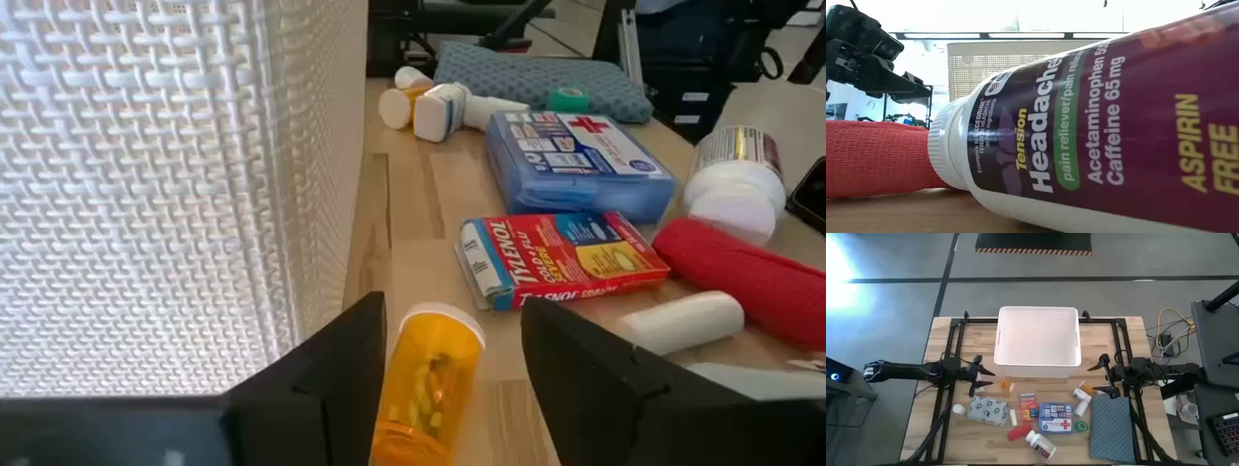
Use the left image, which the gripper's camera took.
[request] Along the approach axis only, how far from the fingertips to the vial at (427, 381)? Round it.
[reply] 8 cm
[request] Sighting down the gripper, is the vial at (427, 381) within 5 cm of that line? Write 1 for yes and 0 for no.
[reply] 0
